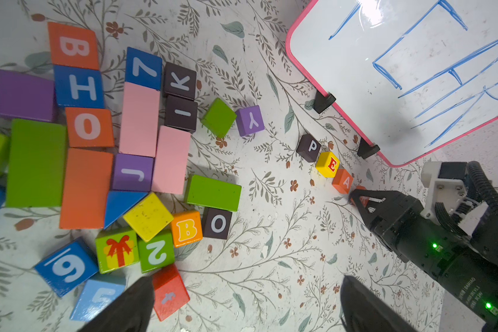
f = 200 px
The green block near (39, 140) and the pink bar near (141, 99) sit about 7.8cm from each other.
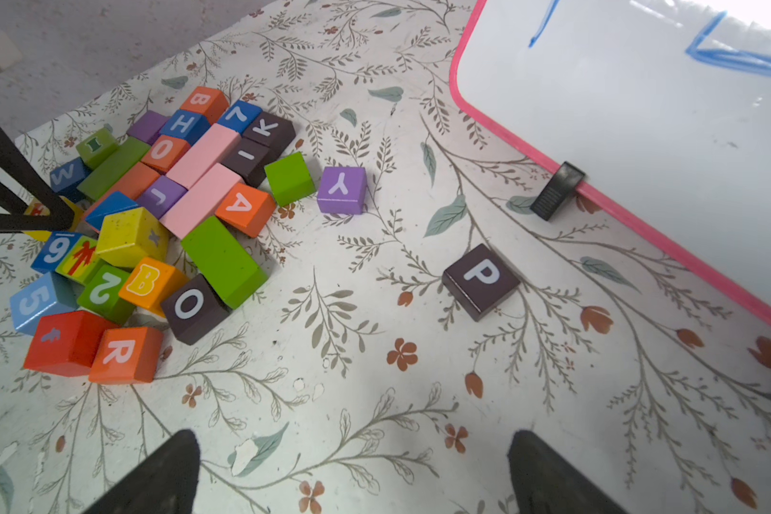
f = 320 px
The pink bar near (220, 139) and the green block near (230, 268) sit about 11.8cm from each other.
